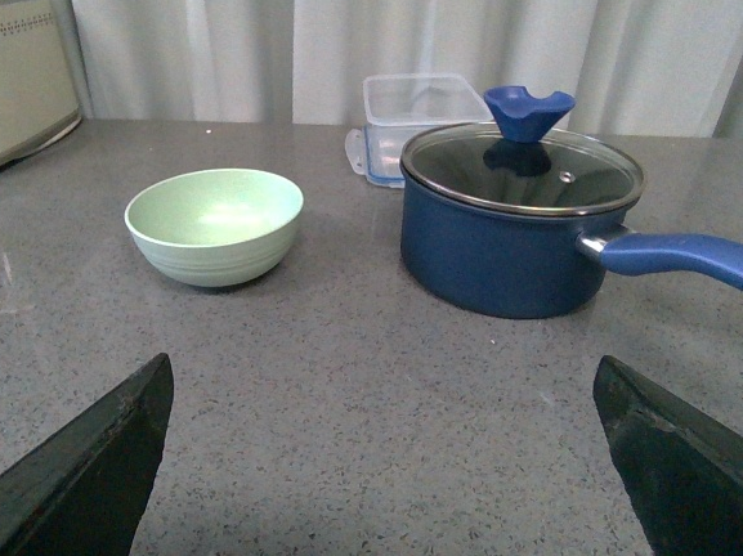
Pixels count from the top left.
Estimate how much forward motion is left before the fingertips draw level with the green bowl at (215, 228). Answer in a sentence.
To be level with the green bowl at (215, 228), the gripper must still advance 31.6 centimeters.
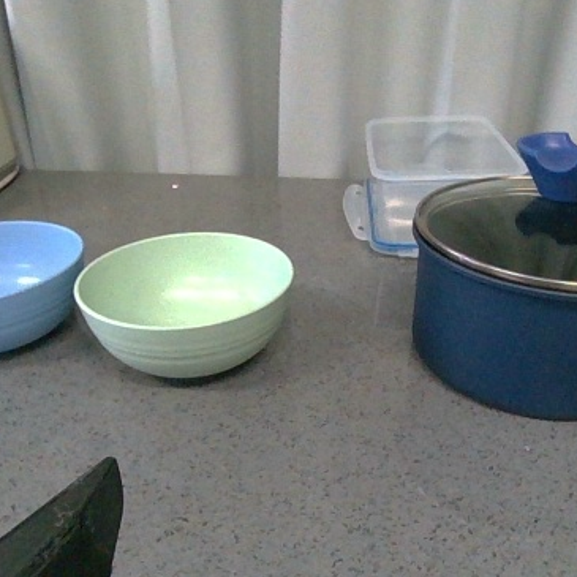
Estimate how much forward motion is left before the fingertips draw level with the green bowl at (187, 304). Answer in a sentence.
To be level with the green bowl at (187, 304), the gripper must still advance 31.5 centimeters.
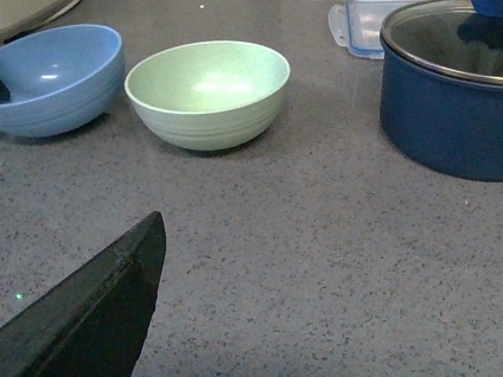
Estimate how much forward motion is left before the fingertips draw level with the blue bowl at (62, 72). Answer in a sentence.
To be level with the blue bowl at (62, 72), the gripper must still advance 34.5 centimeters.
